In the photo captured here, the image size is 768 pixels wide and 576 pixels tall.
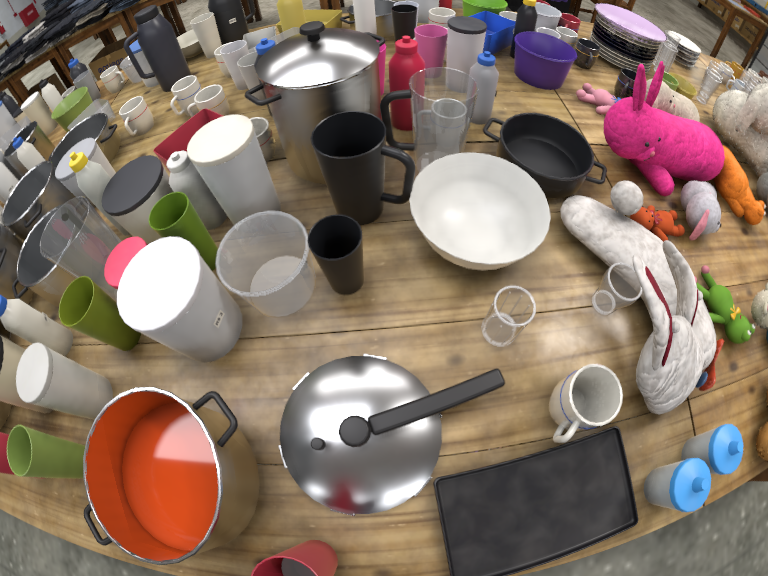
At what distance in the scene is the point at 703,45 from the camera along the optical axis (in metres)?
2.882

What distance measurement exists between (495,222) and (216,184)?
0.492m

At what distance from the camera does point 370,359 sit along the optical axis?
21.68 inches

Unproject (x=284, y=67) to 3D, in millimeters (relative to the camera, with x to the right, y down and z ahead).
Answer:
(-157, -349, 503)

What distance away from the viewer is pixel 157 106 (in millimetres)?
939

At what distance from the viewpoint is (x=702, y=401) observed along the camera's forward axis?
47.8cm

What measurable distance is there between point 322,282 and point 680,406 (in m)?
0.672

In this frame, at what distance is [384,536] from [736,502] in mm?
1764

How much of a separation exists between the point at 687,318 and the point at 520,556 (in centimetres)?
41.6

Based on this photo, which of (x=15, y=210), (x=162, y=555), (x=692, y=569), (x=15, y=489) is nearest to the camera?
(x=162, y=555)

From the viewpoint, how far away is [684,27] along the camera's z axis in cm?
312.0

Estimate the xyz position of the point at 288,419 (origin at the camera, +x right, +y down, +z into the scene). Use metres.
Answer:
(-0.140, 0.193, 0.510)

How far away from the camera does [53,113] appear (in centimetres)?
88.5

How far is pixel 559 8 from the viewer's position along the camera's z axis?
251.5cm

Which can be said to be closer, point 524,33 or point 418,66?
point 418,66

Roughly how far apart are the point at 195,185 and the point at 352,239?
306 millimetres

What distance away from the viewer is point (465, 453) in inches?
19.23

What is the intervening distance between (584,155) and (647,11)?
5430 millimetres

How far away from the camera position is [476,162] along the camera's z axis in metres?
0.641

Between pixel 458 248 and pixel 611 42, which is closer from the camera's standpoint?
pixel 458 248

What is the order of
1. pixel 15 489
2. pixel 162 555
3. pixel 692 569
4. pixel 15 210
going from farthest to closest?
pixel 692 569 → pixel 15 210 → pixel 15 489 → pixel 162 555

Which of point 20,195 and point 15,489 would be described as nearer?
point 15,489

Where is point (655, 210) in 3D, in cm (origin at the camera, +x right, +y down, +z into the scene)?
(60.9, -17.4, 66.7)
